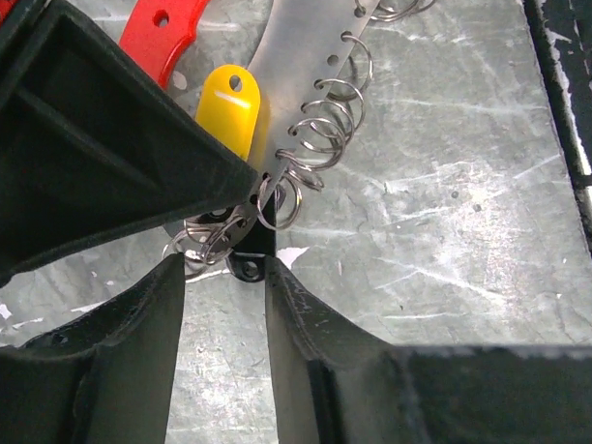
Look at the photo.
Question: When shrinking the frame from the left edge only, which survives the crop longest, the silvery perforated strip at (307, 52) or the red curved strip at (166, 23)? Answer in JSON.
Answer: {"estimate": "the silvery perforated strip"}

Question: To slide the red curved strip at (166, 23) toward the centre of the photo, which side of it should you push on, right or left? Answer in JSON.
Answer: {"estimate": "left"}

